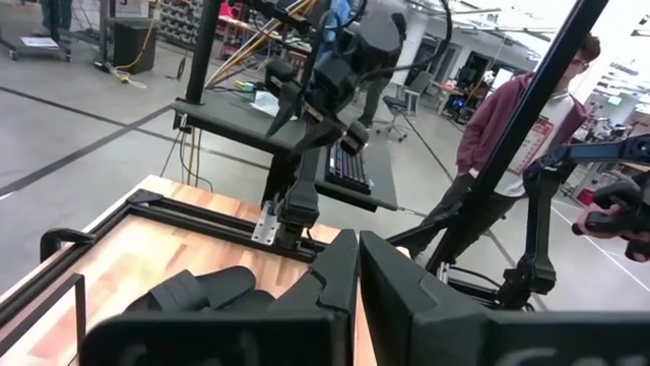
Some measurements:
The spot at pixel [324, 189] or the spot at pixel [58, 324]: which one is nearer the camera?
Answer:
the spot at pixel [58, 324]
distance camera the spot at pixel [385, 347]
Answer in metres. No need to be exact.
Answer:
0.07 meters
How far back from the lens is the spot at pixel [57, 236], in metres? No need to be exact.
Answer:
0.69 meters
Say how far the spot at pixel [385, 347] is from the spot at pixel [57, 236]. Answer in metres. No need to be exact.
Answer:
0.85 meters
